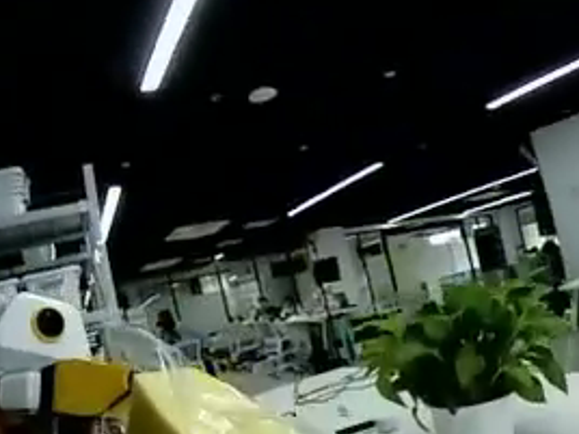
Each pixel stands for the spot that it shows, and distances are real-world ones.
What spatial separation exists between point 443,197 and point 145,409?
6.137m

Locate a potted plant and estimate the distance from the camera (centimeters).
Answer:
(469, 365), 57.1 centimeters

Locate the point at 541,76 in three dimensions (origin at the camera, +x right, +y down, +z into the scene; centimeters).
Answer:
(229.5, -142.3, 363.5)

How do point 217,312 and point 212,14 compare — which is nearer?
point 212,14

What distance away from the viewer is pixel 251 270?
18.792ft

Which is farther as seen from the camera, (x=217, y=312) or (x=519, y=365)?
(x=217, y=312)

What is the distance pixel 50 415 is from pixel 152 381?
0.088 metres

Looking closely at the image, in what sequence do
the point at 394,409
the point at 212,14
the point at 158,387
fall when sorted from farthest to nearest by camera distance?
the point at 212,14 > the point at 394,409 > the point at 158,387

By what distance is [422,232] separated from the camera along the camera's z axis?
577.2 cm

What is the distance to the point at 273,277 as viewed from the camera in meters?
5.746

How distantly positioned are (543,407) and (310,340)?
479.6 centimetres

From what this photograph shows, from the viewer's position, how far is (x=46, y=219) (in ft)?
6.612

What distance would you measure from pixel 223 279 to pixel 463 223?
3225 mm

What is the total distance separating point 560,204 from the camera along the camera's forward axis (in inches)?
203.28

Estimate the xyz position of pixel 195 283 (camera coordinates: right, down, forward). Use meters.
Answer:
(-1.175, 0.822, 5.569)

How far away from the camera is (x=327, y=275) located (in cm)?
569.7

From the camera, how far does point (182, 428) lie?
0.133 meters

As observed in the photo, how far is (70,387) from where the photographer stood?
191 mm
